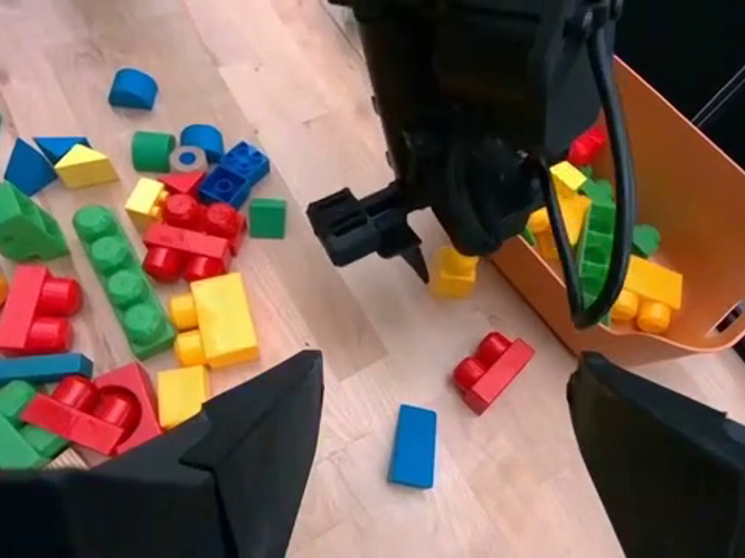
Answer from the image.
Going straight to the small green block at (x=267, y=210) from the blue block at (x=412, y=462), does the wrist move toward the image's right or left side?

Left

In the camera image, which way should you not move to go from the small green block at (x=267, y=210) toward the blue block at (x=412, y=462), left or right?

Left

